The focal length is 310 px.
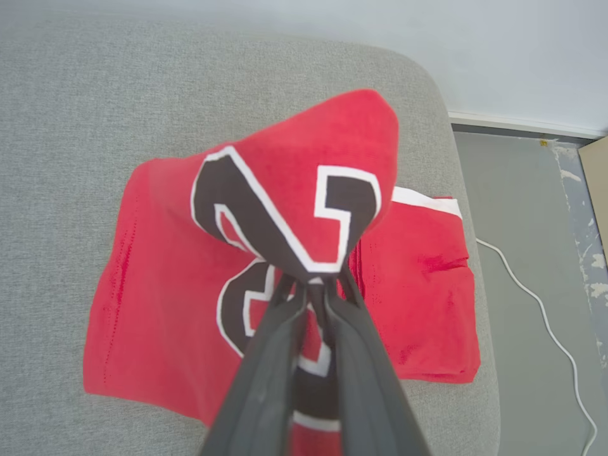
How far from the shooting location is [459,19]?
0.455 metres

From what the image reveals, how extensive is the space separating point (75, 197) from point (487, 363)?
1.237 feet

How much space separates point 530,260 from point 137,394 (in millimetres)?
828

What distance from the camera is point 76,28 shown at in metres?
0.284

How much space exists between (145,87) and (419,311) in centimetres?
29.6

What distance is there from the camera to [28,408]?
0.657 feet

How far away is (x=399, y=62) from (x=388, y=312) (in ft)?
0.997

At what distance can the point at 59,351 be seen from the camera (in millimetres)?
211

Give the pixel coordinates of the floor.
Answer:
[515, 190]

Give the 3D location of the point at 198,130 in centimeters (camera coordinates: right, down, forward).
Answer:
(-8.9, -8.2, 27.5)

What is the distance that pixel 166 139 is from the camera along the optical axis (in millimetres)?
267

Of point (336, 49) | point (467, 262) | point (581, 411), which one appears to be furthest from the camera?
point (581, 411)

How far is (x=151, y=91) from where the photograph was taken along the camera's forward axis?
0.911 ft

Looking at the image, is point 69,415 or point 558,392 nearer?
point 69,415

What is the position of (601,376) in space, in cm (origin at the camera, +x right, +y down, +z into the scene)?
(72.2, 35.8, 65.1)

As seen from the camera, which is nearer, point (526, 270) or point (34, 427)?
point (34, 427)

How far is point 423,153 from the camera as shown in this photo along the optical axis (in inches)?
13.14

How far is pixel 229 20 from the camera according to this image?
44.2 cm
